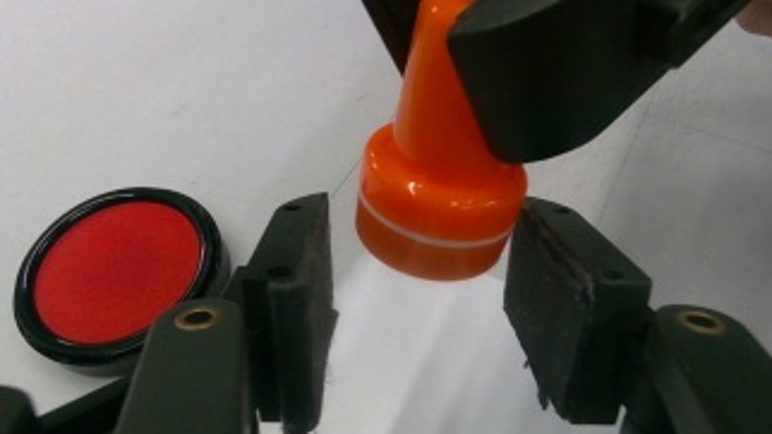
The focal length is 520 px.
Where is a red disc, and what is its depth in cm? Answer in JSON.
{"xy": [116, 274], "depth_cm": 17.0}
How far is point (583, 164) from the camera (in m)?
0.199
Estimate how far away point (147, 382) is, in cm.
6.2
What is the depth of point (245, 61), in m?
0.241
